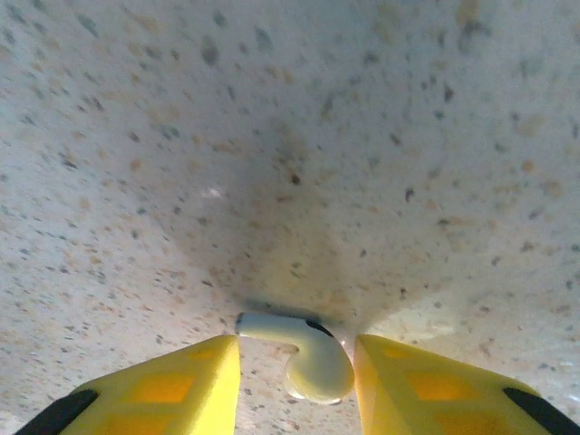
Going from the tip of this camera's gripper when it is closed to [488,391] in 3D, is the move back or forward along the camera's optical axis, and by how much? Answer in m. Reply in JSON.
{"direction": "back", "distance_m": 0.031}

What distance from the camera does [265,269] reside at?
0.283 feet

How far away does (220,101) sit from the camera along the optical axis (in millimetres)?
66

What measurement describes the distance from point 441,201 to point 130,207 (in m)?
0.070

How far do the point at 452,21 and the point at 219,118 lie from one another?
4.2 centimetres

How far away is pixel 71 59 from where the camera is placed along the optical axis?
0.223ft

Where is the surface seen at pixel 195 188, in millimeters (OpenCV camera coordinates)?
(-21, -7, 78)

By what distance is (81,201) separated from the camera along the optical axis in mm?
88

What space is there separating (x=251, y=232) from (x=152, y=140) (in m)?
0.029

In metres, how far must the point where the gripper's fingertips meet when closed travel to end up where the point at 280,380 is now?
0.024

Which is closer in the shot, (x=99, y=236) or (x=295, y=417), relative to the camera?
(x=99, y=236)

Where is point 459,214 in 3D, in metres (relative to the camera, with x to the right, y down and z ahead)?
(0.032, -0.001, 0.067)

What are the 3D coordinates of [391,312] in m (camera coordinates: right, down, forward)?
(0.024, 0.022, 0.084)

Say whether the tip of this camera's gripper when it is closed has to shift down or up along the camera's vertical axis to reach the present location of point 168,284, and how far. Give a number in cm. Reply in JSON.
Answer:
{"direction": "up", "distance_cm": 1.7}

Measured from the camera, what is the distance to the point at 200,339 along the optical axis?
10.8cm

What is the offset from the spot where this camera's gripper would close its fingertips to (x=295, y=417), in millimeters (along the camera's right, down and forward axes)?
(0, 33, 28)

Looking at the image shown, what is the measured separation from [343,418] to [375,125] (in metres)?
0.096

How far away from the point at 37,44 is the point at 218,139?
0.039 meters

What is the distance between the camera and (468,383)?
6.5cm

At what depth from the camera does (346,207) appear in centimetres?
7.2

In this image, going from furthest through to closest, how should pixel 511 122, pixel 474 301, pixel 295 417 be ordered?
pixel 295 417
pixel 474 301
pixel 511 122

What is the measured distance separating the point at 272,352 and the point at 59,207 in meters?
0.070

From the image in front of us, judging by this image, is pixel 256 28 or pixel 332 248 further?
pixel 332 248

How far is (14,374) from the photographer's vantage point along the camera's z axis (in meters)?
0.156

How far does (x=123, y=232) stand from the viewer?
91mm

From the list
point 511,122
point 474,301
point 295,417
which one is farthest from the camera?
point 295,417

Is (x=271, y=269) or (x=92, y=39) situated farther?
(x=271, y=269)
